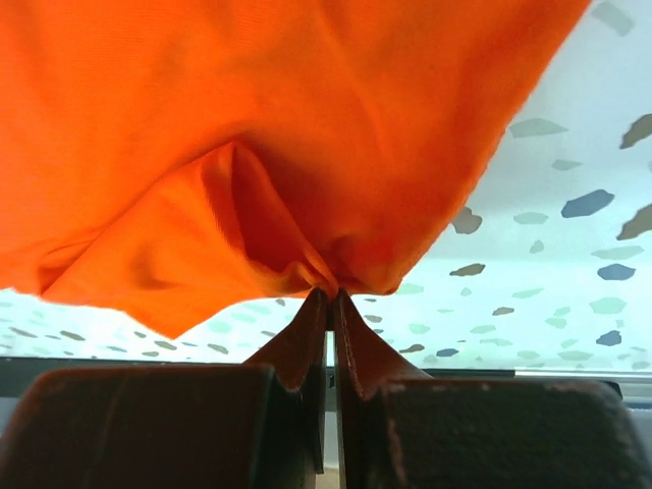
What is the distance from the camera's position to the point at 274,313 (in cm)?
22.8

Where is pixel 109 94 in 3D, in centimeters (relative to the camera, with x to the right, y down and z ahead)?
(-6.5, -4.5, 11.4)

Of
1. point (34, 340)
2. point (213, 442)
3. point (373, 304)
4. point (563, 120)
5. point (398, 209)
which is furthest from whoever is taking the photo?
point (34, 340)

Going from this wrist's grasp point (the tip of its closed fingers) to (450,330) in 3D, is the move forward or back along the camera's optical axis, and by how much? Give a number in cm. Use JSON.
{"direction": "forward", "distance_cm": 7.8}

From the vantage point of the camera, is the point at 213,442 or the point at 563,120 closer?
the point at 213,442

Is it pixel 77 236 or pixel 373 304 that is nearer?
pixel 77 236

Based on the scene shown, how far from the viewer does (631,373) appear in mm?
257

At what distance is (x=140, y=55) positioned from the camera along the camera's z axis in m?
0.104

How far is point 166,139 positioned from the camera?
0.126 m

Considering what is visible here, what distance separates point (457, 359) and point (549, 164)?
6.74 inches

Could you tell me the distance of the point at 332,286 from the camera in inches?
5.78

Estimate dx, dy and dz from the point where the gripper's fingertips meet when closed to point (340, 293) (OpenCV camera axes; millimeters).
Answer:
(4, -3, -13)

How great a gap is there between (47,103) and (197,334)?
18.0 cm

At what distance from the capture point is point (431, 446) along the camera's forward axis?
0.098ft

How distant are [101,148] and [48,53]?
0.032m

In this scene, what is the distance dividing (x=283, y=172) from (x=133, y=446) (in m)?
0.109

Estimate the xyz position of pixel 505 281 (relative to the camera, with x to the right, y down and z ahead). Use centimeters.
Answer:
(7.7, 1.4, 17.9)

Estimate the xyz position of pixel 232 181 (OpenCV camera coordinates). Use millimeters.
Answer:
(-33, -23, 132)

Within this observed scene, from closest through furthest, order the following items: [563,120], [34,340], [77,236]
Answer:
[563,120], [77,236], [34,340]

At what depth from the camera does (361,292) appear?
16.4cm

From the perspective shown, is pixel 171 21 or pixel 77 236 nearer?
pixel 171 21

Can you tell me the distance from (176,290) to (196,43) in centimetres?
11.9

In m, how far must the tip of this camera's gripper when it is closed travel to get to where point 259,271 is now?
0.029

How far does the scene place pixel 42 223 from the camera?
16.8 centimetres

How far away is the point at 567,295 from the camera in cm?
18.5

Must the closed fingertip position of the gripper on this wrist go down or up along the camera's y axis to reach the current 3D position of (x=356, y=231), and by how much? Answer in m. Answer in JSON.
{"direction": "up", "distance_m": 0.025}

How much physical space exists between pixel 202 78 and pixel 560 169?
0.359 feet
